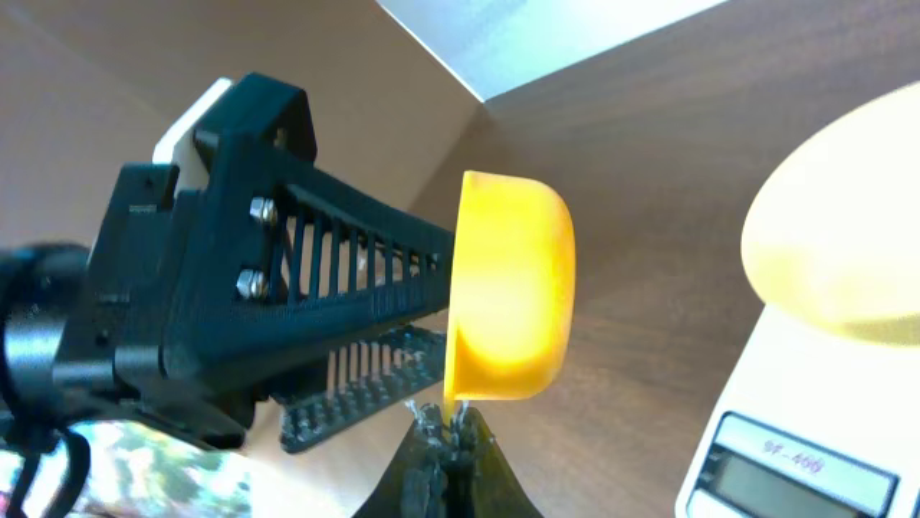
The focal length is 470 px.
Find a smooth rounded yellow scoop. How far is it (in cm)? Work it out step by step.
Pixel: (512, 279)
Opposite edges: (504, 397), (520, 179)
Size in the image = sqrt((520 - 504)^2 + (397 - 179)^2) = 219 px
Actual size ≈ 4.9 cm
Distance = focal length * actual size / size in the image = 470 * 4.9 / 219 = 10.5 cm
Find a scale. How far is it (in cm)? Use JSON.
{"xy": [810, 448], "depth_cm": 19.7}
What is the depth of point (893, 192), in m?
0.207
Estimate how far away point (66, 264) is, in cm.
13.5
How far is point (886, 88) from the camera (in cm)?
29.7
